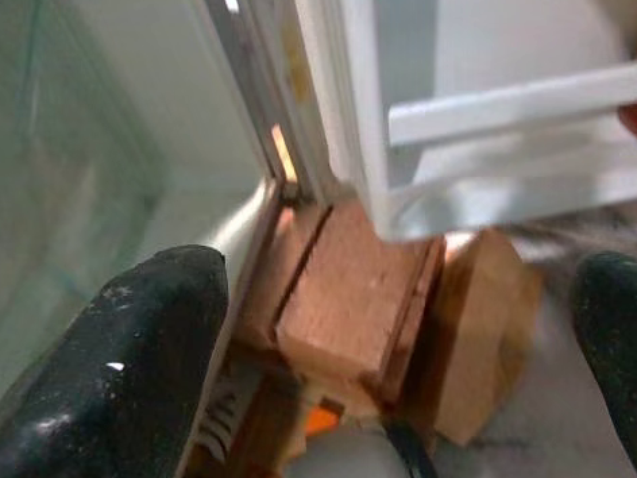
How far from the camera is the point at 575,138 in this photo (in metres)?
0.327

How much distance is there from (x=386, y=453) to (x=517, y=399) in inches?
15.22

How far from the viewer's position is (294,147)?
1.373 ft

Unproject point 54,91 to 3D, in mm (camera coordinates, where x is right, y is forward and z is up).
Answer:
(-163, 349, 91)

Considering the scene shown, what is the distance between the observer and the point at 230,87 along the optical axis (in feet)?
1.229

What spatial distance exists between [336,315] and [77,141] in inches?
9.33

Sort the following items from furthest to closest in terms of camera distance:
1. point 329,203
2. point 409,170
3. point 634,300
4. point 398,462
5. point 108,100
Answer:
point 329,203, point 108,100, point 409,170, point 398,462, point 634,300

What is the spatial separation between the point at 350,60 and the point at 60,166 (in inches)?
9.00

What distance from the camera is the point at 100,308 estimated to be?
0.072 meters

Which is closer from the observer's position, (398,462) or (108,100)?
(398,462)

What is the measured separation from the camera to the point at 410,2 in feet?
1.004

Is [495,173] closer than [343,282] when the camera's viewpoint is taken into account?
Yes

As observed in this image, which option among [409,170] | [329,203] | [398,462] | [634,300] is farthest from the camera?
[329,203]

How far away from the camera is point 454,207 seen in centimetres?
36.1

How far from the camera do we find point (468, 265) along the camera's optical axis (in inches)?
24.13

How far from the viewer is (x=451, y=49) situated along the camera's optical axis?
33.7cm

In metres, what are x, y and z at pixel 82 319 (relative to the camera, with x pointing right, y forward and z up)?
(-0.029, 0.071, -0.010)

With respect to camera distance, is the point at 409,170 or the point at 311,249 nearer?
the point at 409,170

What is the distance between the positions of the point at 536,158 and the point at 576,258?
37.8 centimetres

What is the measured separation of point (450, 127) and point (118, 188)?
265 mm

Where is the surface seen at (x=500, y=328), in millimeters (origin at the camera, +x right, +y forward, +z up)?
(206, 599, -102)

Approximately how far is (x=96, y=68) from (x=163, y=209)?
0.432 feet

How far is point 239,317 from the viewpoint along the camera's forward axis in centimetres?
47.6
